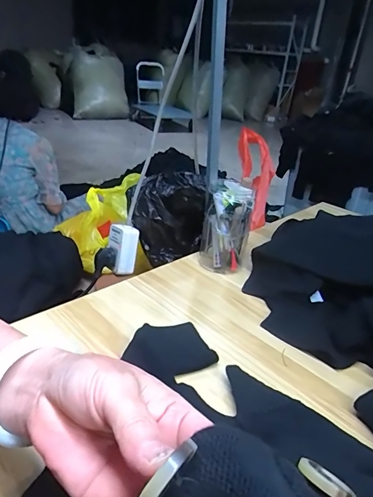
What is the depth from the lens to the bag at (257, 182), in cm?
94.2
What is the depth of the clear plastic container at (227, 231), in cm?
67.8
